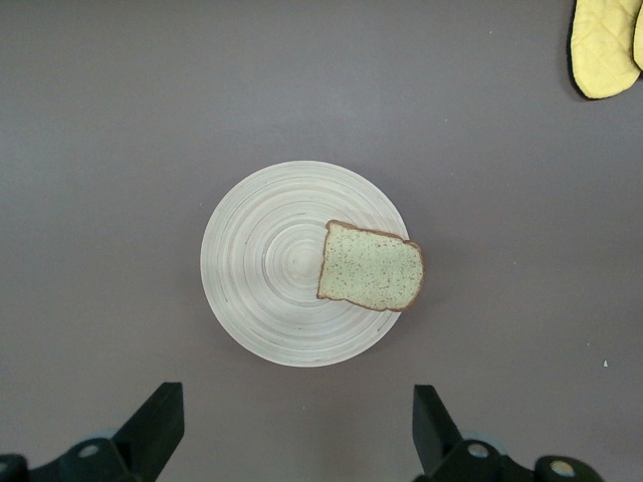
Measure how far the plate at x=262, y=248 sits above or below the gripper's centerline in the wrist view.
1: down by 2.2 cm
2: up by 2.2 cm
2
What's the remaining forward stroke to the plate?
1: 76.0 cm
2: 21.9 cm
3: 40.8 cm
3
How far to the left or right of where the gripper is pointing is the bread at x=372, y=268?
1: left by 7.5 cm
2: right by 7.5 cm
2
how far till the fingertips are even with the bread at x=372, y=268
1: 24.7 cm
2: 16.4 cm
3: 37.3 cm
3
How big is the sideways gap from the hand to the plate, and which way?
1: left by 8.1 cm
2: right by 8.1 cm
1
